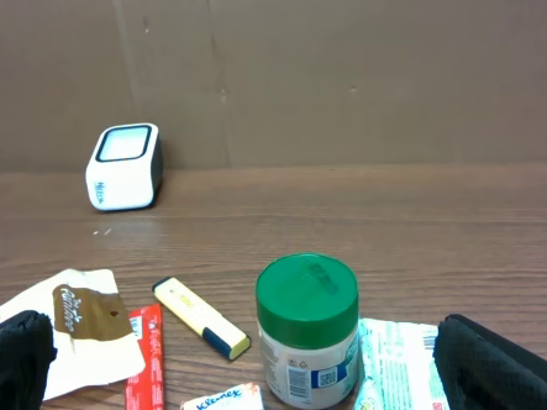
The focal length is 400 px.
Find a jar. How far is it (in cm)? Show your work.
Location: (305, 287)
Edges: (259, 330), (356, 330)
Span in the image = 356 − 259 = 97 px
True span ≈ 5.8 cm
Depth = focal length × true span / span in the image = 400 × 5.8 / 97 = 23.9 cm
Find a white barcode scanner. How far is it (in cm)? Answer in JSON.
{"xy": [124, 167], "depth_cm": 53.2}
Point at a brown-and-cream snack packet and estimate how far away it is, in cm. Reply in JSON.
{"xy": [78, 298], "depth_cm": 35.3}
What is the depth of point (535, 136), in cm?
54.6
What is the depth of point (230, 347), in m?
0.304
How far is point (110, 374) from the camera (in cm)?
29.3
